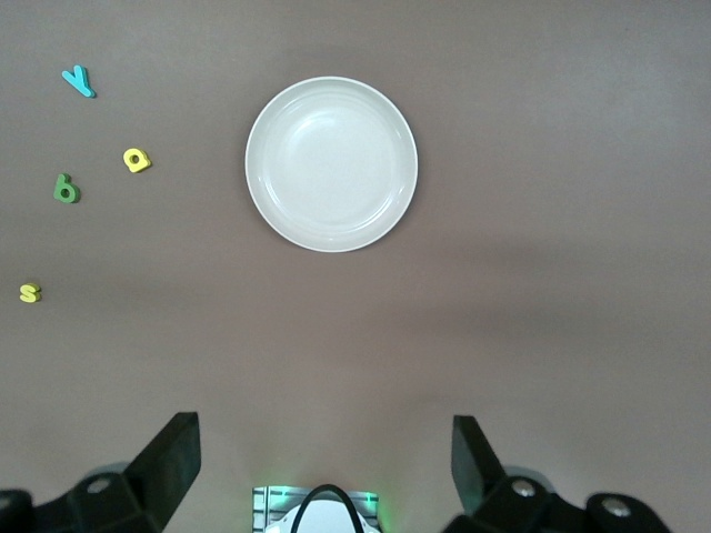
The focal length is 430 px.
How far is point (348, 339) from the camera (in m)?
0.587
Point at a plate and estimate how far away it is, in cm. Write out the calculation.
Location: (331, 156)
Edge pixels: (331, 77), (331, 251)
Apparent size = 251 - 77 = 174 px
True size ≈ 19.8 cm
Depth = focal length * true size / apparent size = 430 * 19.8 / 174 = 48.9 cm
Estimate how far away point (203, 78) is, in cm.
48.6
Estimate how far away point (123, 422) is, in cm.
62.5
